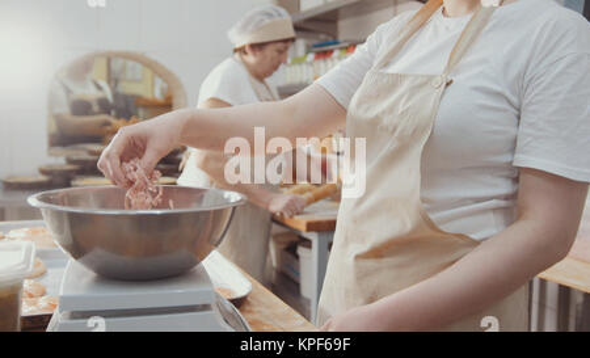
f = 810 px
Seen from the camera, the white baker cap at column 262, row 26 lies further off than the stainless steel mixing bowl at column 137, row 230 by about 1.5 m.
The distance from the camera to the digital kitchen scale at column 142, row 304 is 1.1 m.
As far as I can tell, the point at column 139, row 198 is 1.3 m from the camera.
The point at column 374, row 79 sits 1.4 m from the camera.
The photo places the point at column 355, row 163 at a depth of 1.4 m.
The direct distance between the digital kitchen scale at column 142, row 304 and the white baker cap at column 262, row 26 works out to 1.7 m.
